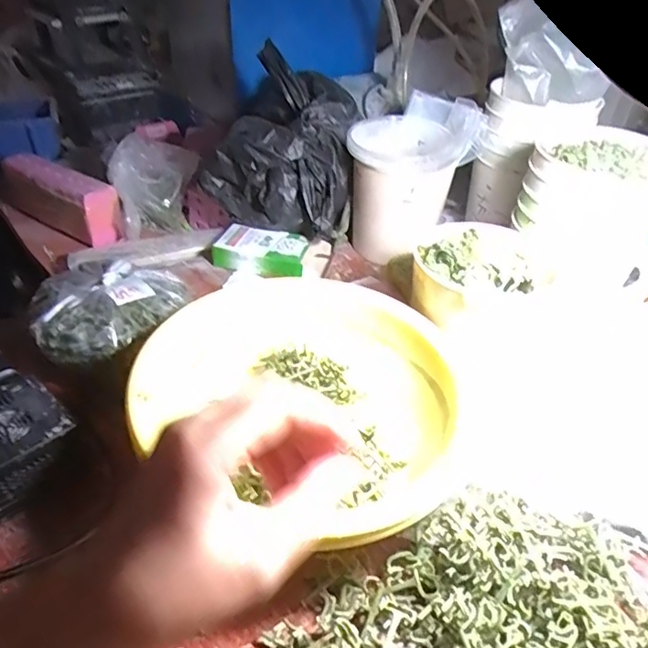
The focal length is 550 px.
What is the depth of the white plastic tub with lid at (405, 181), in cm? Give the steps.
Edges: (385, 116), (385, 265)
Physical span ≈ 17.2 cm
Span in the image = 265 - 116 = 149 px
Distance from the camera = focal length × physical span / span in the image = 550 × 17.2 / 149 = 63.5 cm
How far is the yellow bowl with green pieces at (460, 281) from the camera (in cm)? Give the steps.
Edges: (397, 288), (527, 238)
Physical span ≈ 11.4 cm
Span in the image = √((527 - 397)² + (288 - 238)²) = 139 px
Distance from the camera = focal length × physical span / span in the image = 550 × 11.4 / 139 = 45.1 cm
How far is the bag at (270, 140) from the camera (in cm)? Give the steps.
Edges: (332, 79), (258, 227)
Physical span ≈ 19.0 cm
Span in the image = √((332 - 258)² + (227 - 79)²) = 165 px
Distance from the camera = focal length × physical span / span in the image = 550 × 19.0 / 165 = 63.3 cm
